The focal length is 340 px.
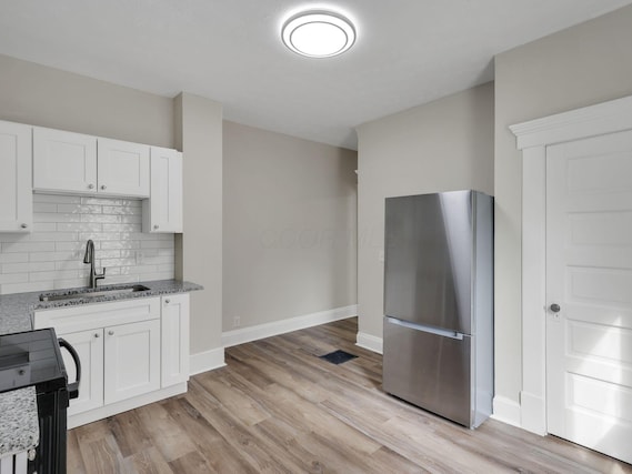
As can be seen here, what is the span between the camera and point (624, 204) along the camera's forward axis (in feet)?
6.39

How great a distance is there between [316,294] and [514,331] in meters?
3.05

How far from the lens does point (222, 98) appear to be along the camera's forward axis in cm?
345

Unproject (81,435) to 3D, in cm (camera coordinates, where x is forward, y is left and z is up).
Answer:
(238, 159, -135)

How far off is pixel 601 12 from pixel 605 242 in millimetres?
1397

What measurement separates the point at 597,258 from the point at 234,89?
10.4 ft

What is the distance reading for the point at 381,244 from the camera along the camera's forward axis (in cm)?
398

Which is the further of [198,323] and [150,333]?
[198,323]

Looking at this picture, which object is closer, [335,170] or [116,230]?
[116,230]

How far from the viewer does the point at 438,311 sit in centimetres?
256

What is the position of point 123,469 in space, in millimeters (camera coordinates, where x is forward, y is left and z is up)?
(2055, 1127, -1367)

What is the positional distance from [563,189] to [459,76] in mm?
1331

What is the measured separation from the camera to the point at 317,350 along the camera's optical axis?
403 centimetres

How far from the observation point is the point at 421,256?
8.72ft

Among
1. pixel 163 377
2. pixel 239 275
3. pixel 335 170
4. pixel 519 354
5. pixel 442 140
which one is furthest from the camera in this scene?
pixel 335 170

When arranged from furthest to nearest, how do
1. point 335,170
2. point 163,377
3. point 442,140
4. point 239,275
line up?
point 335,170 → point 239,275 → point 442,140 → point 163,377

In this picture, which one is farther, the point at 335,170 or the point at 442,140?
the point at 335,170

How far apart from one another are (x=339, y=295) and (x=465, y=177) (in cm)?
289

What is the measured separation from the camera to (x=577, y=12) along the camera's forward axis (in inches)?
79.7

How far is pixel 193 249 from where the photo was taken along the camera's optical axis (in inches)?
134

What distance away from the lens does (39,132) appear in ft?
8.39

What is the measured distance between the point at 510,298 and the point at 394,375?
112 centimetres

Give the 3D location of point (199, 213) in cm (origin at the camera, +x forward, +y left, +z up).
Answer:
(344, 115, 23)
